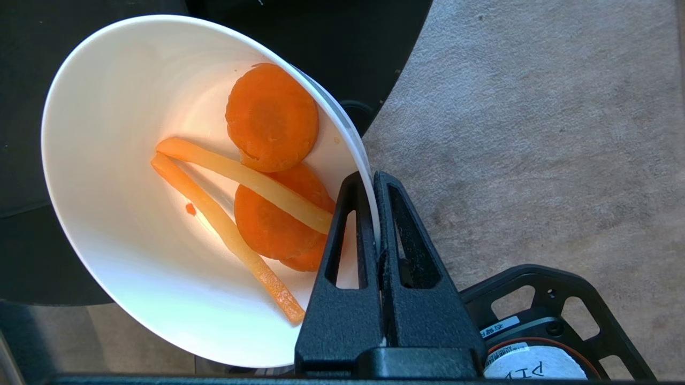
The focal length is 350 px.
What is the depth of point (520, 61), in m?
0.676
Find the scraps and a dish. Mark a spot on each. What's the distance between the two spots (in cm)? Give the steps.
Scraps: pixel (272, 117), depth ~ 13.0 cm
Dish: pixel (107, 160), depth ~ 13.2 cm
Difference across the image ~ 6.6 cm
Depth difference = 13.2 - 13.0 = 0.2 cm
Total distance = sqrt(difference across the image**2 + depth difference**2) = sqrt(6.6**2 + 0.2**2) = 6.6 cm
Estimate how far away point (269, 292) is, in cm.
14.7
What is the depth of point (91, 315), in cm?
94.1
